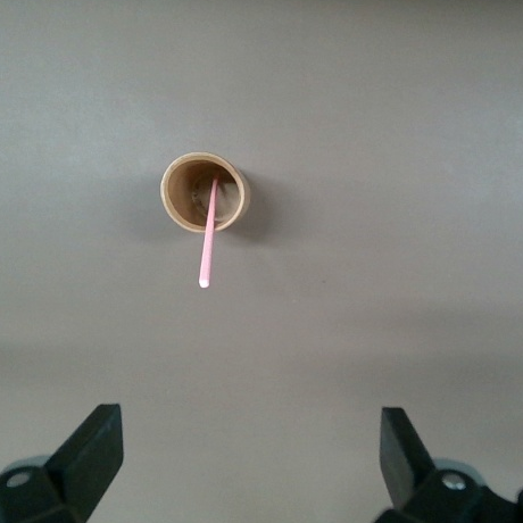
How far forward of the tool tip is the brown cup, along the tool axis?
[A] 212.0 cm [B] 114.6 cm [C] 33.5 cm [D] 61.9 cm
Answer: [C] 33.5 cm
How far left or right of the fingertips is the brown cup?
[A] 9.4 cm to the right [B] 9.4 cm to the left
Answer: [B] 9.4 cm to the left
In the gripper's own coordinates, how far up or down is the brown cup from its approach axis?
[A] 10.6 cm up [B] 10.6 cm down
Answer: [A] 10.6 cm up
